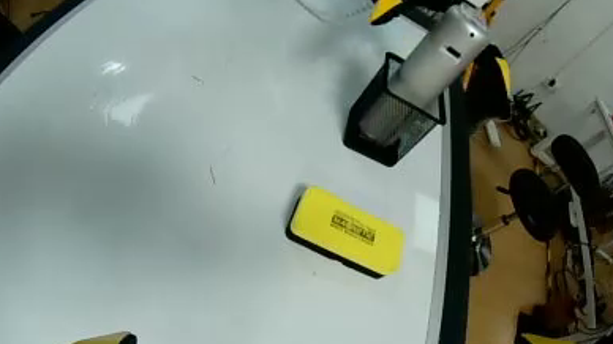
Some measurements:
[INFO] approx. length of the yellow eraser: 0.114 m
